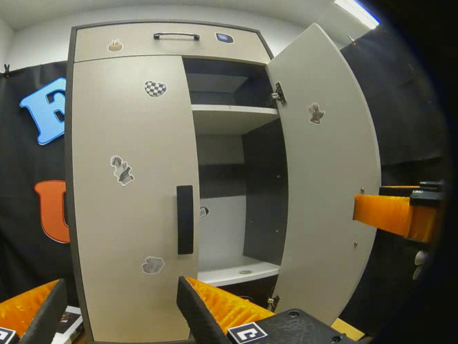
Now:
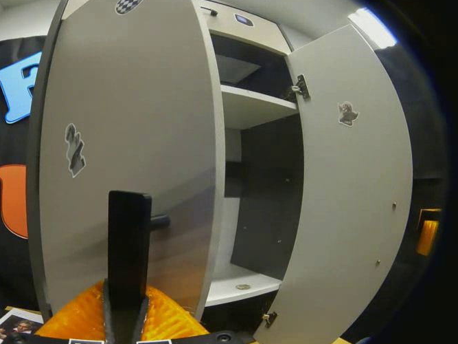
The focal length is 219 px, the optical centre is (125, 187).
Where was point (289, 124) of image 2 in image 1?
[276, 127]
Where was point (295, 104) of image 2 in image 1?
[276, 109]
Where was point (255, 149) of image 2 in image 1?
[254, 151]
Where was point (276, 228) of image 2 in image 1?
[274, 219]
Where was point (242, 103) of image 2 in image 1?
[228, 116]
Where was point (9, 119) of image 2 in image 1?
[41, 141]
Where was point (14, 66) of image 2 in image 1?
[39, 92]
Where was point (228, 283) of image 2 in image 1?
[233, 270]
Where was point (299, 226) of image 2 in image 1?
[289, 216]
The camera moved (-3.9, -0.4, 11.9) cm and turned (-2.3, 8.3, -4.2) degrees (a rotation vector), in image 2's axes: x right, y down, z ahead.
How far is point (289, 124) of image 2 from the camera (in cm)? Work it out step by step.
In image 1: (276, 127)
Lens distortion: too large to triangulate
Estimated depth ≈ 36.1 cm
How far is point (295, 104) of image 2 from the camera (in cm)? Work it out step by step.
In image 1: (276, 109)
Lens distortion: too large to triangulate
Estimated depth ≈ 32.0 cm
